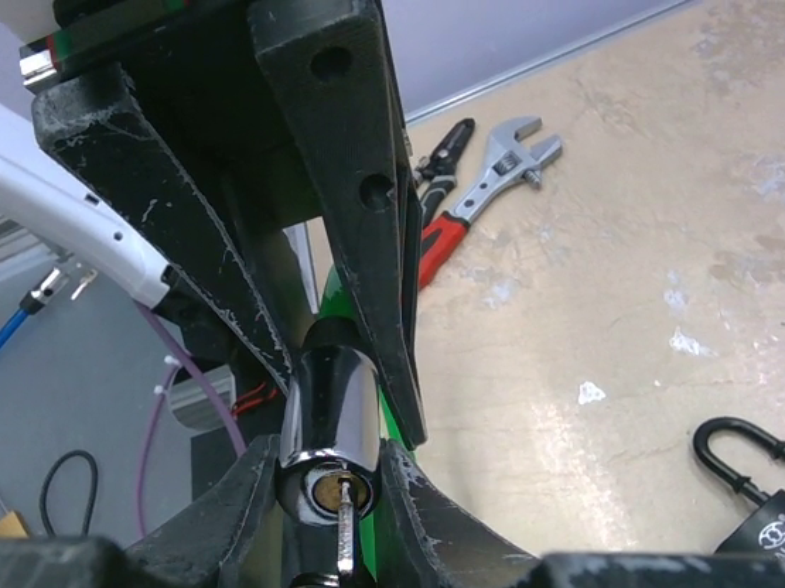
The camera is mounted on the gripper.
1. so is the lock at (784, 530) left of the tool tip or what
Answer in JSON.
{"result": false}
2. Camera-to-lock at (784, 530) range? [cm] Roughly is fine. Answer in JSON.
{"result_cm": 31}
